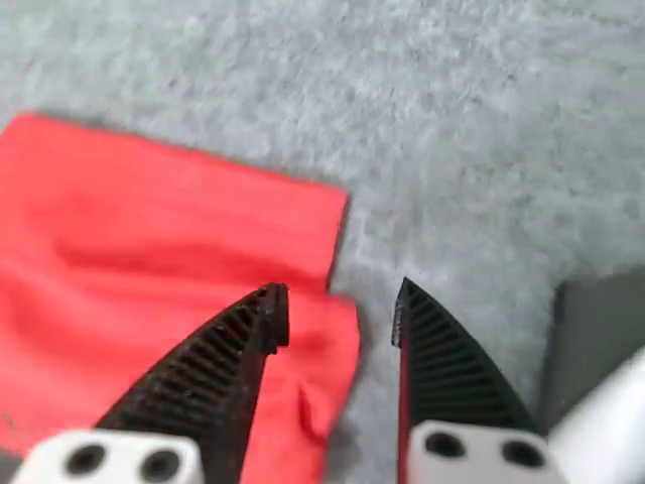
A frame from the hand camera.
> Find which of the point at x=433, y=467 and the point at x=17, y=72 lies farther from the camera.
the point at x=17, y=72
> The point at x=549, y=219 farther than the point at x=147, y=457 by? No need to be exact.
86 mm
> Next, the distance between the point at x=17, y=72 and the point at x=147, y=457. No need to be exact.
135 mm
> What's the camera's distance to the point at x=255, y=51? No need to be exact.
144 mm
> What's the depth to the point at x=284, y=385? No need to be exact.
160 mm
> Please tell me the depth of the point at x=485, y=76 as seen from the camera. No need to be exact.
145 mm
